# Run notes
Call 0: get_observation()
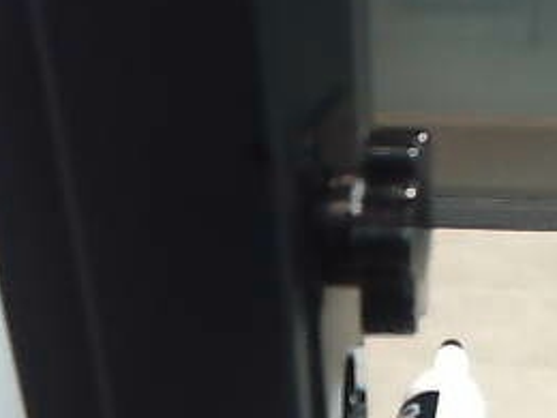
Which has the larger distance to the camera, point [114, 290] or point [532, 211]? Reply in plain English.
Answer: It would be point [532, 211].
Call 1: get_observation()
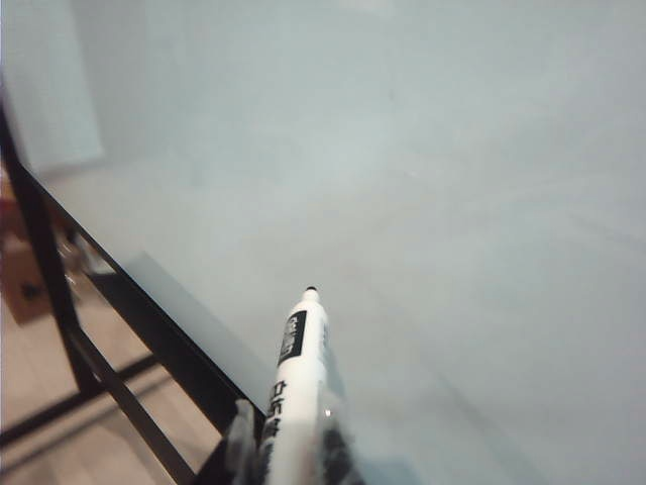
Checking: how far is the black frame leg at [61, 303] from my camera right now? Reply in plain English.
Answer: 773 mm or so.
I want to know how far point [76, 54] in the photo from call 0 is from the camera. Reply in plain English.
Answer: I'd say 87 mm.
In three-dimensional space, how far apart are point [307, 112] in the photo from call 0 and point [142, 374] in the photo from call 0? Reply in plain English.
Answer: It's about 31 mm.
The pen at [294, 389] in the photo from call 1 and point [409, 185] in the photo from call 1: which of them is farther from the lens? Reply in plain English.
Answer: That would be point [409, 185] in the photo from call 1.
